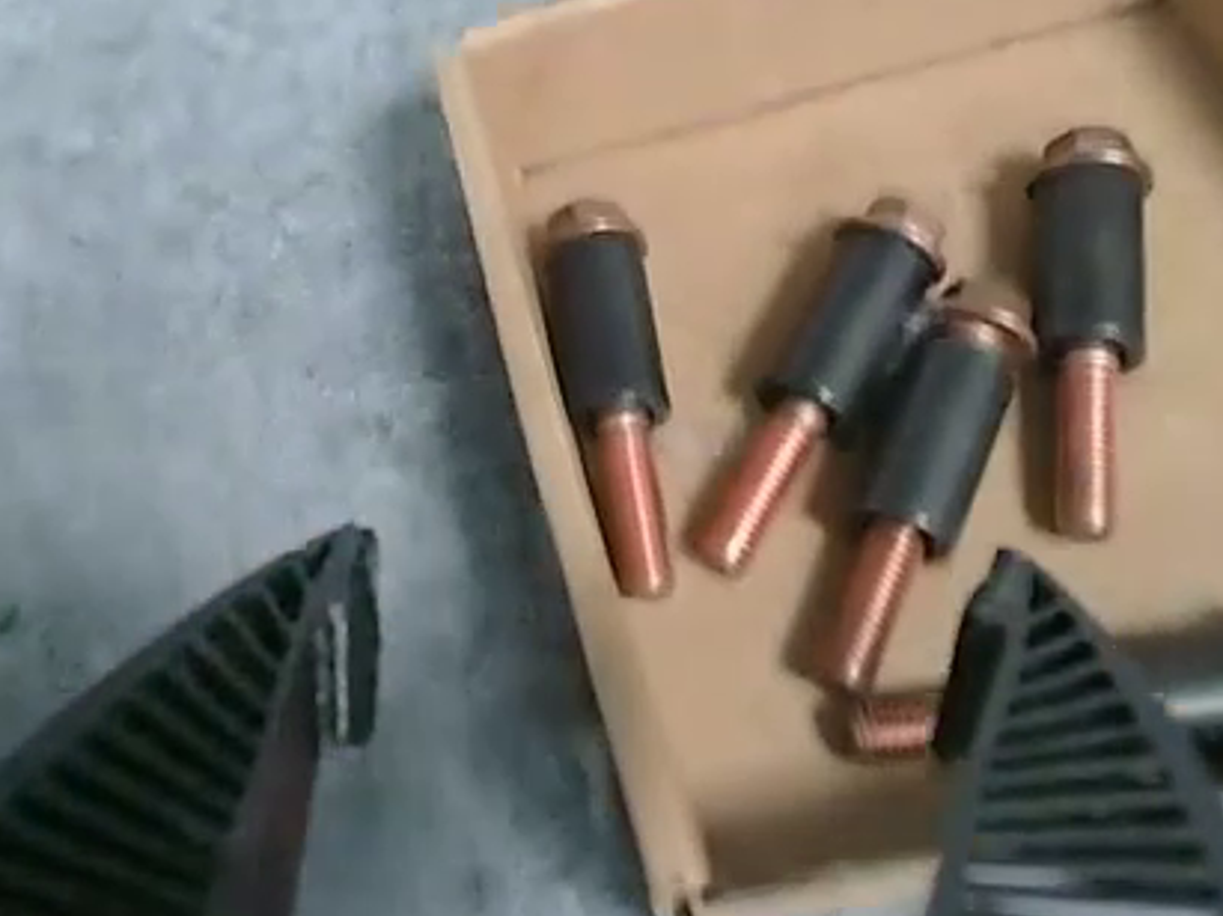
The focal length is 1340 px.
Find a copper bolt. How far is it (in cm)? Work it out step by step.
Position in the image: (790, 432)
Opposite edges: (709, 565), (807, 401)
Size in pixels = √((807 - 709)² + (565 - 401)²) = 191 px
Actual size ≈ 3.2 cm
Distance from the camera = focal length · actual size / size in pixels = 1340 · 3.2 / 191 = 22.5 cm
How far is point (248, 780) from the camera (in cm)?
9.3
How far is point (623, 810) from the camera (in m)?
0.204
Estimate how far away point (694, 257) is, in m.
0.256
